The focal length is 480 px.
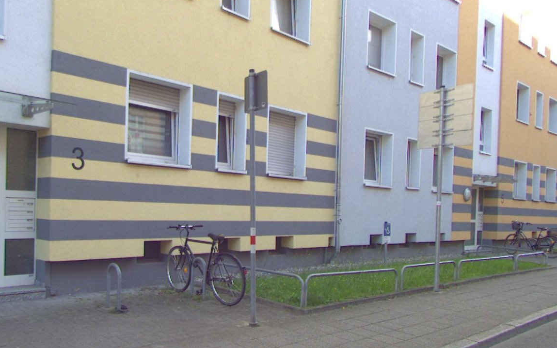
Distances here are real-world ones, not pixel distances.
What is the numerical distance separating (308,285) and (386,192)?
228 inches

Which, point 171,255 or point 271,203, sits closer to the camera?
point 171,255

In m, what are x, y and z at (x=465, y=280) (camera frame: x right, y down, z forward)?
(3.58, 2.03, 9.95)

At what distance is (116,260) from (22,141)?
2.16 metres

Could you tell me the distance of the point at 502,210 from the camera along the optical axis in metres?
18.0

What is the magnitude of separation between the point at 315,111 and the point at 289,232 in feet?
8.57

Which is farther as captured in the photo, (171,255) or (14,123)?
(171,255)

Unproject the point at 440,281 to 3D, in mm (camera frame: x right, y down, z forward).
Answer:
(2842, 1867, 9020)

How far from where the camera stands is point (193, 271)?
6.92 meters

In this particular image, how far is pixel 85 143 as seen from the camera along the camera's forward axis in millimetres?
6520

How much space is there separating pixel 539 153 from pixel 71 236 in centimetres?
1915

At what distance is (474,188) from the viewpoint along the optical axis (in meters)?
17.6

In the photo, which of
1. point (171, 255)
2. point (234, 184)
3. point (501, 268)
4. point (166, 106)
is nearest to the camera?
point (171, 255)

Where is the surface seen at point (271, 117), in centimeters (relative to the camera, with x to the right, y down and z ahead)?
(-17, -110, 1007)

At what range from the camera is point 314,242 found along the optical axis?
34.9 ft

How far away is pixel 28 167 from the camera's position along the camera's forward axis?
634 centimetres

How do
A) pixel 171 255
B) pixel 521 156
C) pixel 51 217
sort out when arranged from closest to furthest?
1. pixel 51 217
2. pixel 171 255
3. pixel 521 156

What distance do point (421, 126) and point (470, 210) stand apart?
25.1ft

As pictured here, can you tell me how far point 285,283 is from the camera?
302 inches

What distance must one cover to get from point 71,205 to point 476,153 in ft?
45.2

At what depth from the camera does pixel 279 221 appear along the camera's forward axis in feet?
32.0

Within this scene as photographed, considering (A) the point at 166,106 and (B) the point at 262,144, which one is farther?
(B) the point at 262,144

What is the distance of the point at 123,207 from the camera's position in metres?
7.00
